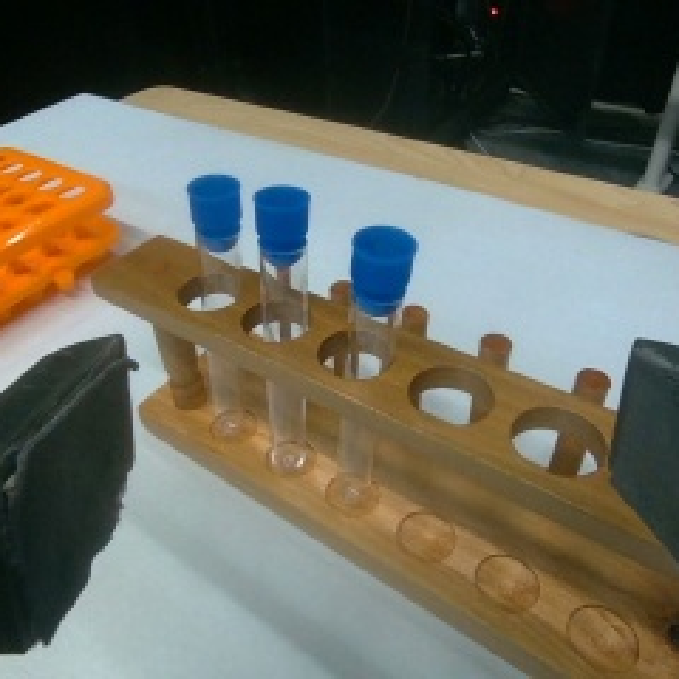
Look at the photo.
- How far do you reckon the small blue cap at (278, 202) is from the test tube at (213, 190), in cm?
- 2.3 centimetres.
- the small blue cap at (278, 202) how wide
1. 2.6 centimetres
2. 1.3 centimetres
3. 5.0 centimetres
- 2
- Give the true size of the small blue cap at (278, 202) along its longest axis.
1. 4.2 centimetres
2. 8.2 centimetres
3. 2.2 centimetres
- 3
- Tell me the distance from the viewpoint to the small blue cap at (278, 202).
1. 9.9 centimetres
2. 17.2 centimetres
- 2
